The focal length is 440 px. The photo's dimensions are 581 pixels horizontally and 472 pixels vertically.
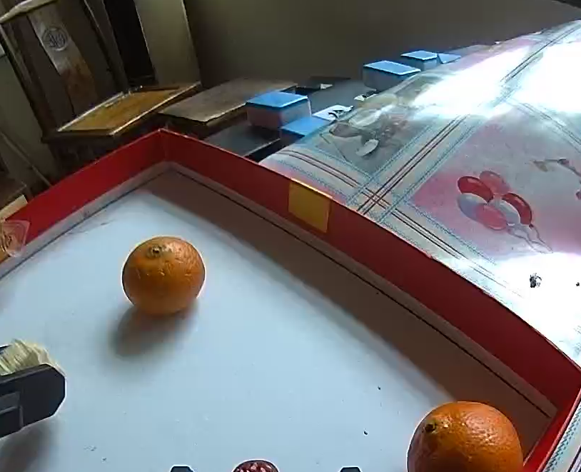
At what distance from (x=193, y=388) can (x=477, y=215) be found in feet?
0.56

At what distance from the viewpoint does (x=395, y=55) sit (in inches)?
52.83

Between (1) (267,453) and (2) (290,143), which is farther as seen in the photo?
(2) (290,143)

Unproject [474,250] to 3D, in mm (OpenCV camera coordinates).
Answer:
(93, 3, 212)

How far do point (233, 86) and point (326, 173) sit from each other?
4.156 feet

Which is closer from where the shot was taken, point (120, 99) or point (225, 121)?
point (225, 121)

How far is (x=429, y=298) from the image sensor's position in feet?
0.54

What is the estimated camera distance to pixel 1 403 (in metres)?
0.10

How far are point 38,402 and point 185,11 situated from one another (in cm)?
189.6

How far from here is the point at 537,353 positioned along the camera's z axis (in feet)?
0.43

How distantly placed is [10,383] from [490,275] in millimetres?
206

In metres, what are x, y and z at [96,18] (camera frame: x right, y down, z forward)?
(-0.687, -0.887, 1.428)

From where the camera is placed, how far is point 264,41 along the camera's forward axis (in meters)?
1.64

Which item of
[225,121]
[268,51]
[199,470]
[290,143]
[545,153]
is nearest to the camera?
[199,470]

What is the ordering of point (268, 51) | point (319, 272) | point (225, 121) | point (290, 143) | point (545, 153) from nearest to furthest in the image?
point (319, 272) < point (545, 153) < point (290, 143) < point (225, 121) < point (268, 51)

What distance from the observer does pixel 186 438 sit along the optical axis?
0.13 meters

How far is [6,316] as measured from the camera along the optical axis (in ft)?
0.63

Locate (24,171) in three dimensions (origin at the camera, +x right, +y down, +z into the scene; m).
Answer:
(-1.119, -0.356, 1.662)

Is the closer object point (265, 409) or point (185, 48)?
point (265, 409)

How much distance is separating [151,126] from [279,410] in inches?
52.23

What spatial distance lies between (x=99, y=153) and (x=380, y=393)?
134.4 centimetres

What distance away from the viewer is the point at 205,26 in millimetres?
1759

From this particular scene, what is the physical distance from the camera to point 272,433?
0.13 metres
